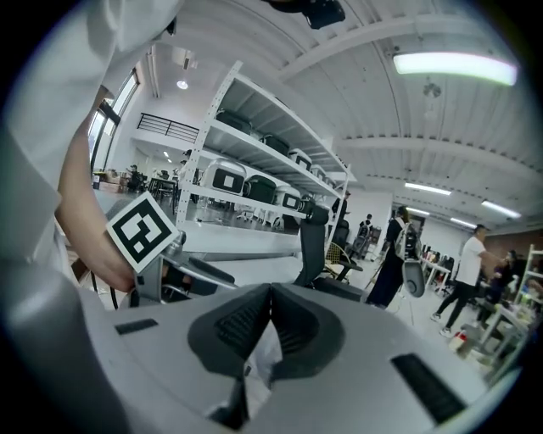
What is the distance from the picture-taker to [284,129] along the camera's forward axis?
3.892ft

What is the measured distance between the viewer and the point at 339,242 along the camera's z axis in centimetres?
233.9

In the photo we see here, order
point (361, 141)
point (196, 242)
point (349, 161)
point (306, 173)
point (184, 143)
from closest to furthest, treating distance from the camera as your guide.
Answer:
point (196, 242), point (306, 173), point (361, 141), point (349, 161), point (184, 143)

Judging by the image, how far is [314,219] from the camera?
100.1 cm

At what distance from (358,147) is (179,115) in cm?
694.1

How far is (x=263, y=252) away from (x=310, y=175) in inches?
34.72

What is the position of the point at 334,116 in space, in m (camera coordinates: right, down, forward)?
(1.113, -1.810, 1.808)

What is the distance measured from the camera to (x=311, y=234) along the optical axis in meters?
1.01

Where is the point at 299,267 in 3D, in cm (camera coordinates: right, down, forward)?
(45.7, 83.3, 202.7)

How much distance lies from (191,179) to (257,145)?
0.50 metres

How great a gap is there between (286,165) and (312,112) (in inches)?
63.90

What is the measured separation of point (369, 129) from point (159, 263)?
3.05 m

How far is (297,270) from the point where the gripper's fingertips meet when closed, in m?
1.97

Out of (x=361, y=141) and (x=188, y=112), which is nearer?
(x=361, y=141)

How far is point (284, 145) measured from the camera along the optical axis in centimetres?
111.5

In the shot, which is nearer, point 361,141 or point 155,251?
point 155,251

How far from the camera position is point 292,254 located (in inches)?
95.37

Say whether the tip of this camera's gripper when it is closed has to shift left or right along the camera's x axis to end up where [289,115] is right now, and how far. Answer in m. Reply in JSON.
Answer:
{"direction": "right", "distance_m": 0.158}

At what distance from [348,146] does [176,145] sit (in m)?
6.77

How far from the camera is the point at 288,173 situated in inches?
54.84

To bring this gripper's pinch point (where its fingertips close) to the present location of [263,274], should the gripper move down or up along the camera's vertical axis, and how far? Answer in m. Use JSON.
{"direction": "down", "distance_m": 0.669}

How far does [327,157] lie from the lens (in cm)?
154.1

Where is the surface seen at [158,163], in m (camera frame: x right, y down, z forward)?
(-6.698, -3.195, 5.706)

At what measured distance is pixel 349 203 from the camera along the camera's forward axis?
4848 mm

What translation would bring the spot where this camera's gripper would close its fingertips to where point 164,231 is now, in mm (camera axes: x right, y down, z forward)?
(-109, -38, 6)

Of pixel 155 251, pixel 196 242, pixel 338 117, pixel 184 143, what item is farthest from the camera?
pixel 184 143

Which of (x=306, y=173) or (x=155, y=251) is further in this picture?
(x=306, y=173)
